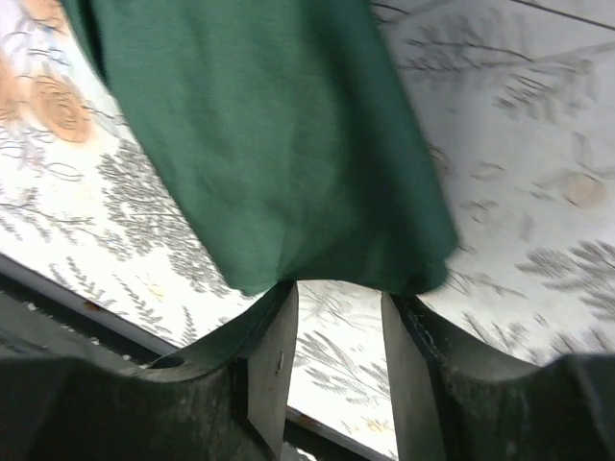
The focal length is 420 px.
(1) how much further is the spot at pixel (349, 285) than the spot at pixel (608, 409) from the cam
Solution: ~13.2 centimeters
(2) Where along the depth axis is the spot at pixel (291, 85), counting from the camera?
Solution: ~12.7 centimeters
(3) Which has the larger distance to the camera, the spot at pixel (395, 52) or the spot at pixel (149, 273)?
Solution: The spot at pixel (149, 273)
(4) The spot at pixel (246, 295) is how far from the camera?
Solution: ~18.7 centimeters
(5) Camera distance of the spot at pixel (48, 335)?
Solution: ~29.0 centimeters
